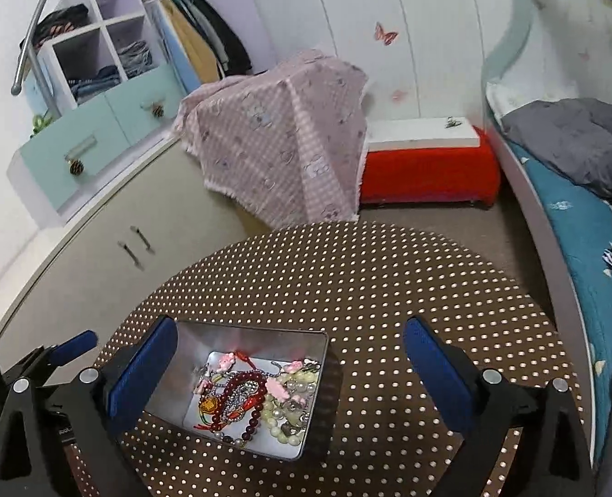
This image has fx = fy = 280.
### Please tell me whether the spot at pixel [467, 378] or the spot at pixel [424, 228] is farther from the camera.
(A) the spot at pixel [467, 378] (B) the spot at pixel [424, 228]
B

### Give the range difference of the spot at pixel [382, 170] relative to the spot at pixel [241, 385].
(A) 104.6 cm (B) 36.8 cm (C) 62.0 cm
A

### depth of the spot at pixel [508, 337]
(A) 10.8 cm (B) 36.3 cm (C) 66.5 cm (D) 19.8 cm
D

